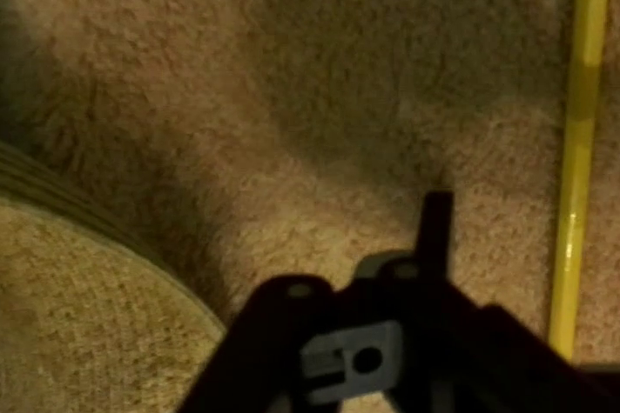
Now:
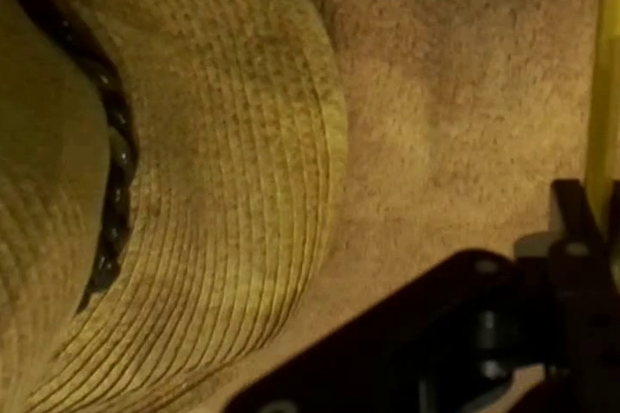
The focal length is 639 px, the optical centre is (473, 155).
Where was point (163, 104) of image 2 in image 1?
[24, 403]
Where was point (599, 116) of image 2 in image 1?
moved
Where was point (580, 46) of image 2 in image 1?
hidden
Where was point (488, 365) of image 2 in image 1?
on the gripper
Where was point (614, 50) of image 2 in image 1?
moved
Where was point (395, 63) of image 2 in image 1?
hidden
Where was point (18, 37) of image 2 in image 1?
out of view
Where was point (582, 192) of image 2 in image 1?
on the gripper
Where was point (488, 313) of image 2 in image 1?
on the gripper
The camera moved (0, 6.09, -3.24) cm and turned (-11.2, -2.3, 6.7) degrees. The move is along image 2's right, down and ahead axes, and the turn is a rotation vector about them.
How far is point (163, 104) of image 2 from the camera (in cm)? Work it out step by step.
In image 1: (24, 403)
Lens distortion: small
Without the rotation = (24, 403) rotated by (11.2, 2.3, -6.7) degrees = (108, 308)
Shift in y = 308 - 104 = 204 px
Pixels from centre = 308 - 155 = 153 px
Depth = (focal length * move down - pixels from centre * move ahead) / shift = (639 * 6.09 - 153 * (-3.24)) / 204 = (3891.51 - (-495.72)) / 204 = 4387.23 / 204 = 21.5 cm
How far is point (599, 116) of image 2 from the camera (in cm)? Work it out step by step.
In image 1: it moved, so can't triangulate
Depth ~ 15.4 cm
